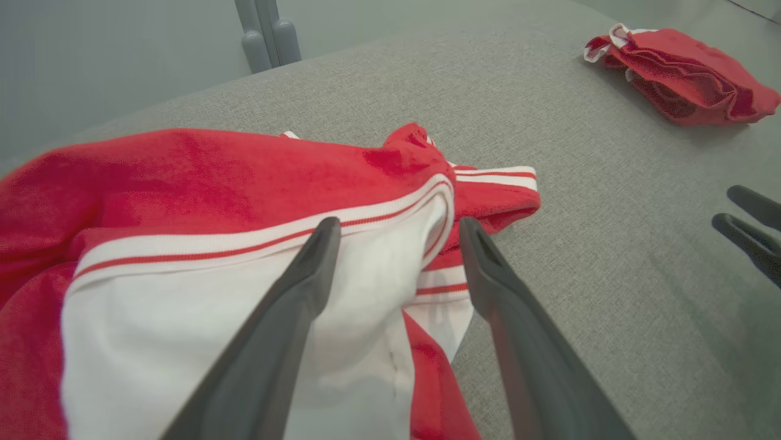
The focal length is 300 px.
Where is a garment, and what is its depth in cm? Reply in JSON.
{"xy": [698, 86], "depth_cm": 25.3}
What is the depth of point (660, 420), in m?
0.158
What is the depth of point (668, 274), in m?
0.202
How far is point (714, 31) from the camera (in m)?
1.321
